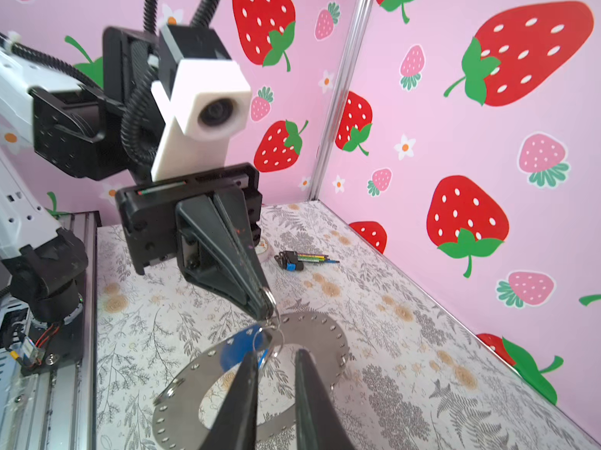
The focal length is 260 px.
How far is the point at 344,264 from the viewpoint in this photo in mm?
726

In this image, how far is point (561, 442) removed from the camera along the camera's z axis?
1.577 ft

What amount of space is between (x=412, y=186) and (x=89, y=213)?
867 millimetres

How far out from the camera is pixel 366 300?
2.077 feet

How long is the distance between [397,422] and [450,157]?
53.7 cm

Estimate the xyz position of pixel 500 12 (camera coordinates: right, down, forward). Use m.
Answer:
(0.395, -0.399, 0.548)

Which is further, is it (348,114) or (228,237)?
(348,114)

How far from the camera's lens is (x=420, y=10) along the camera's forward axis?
0.67m

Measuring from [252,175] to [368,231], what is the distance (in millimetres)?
714

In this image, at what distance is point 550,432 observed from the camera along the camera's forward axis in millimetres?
488

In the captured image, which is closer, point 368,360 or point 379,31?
point 368,360

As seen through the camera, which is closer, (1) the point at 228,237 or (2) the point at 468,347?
(1) the point at 228,237

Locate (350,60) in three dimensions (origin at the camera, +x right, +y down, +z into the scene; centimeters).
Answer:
(15.4, -48.7, 82.3)

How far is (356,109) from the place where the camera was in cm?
85.3

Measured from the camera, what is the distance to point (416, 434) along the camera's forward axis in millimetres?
425

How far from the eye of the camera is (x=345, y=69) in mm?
835

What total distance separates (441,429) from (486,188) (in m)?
0.45

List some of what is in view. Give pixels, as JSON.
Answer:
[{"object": "keyring", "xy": [268, 339]}]
